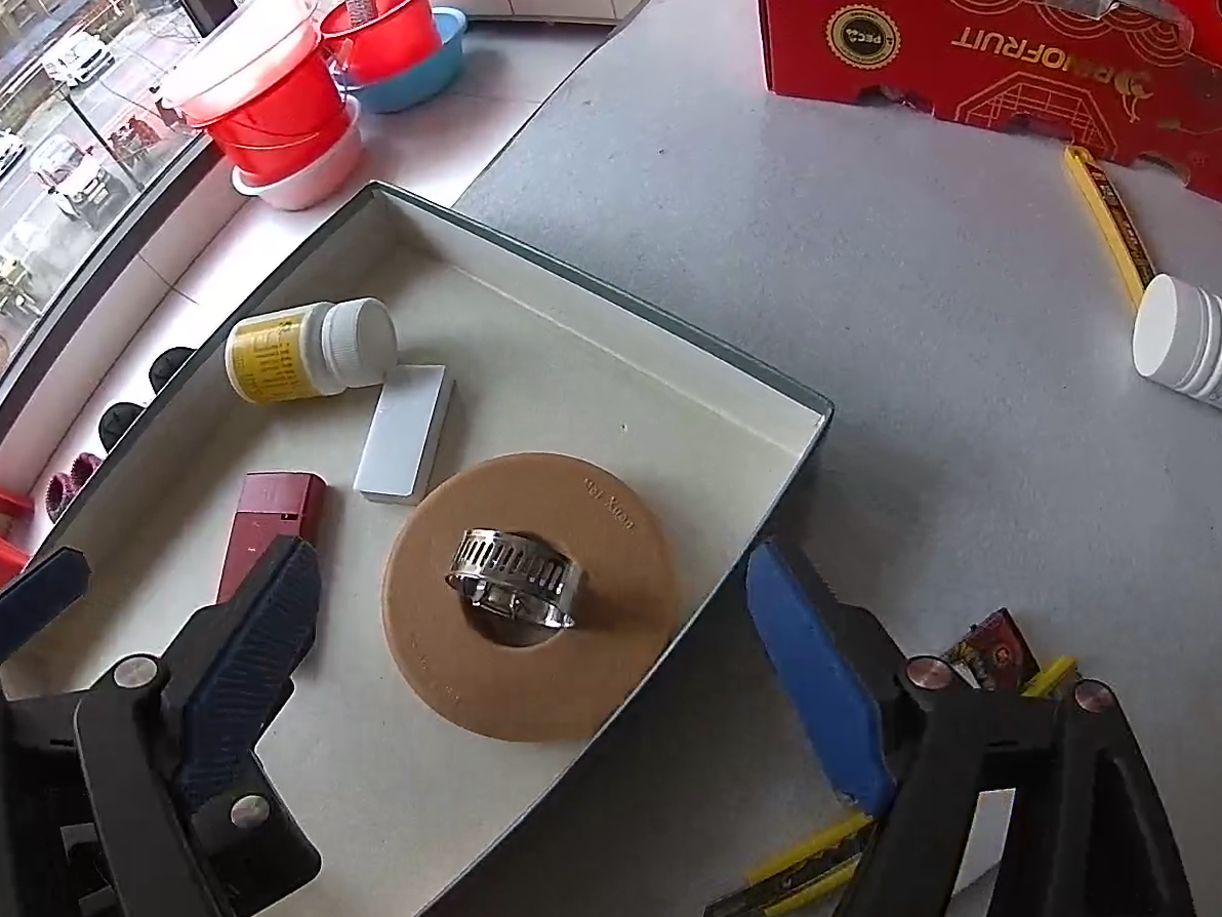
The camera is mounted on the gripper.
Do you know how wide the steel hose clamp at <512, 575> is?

3.2 cm

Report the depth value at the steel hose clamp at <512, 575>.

14.5 cm

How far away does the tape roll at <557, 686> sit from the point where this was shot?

15.0 cm

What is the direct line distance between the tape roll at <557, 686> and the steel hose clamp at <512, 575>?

3.6 cm

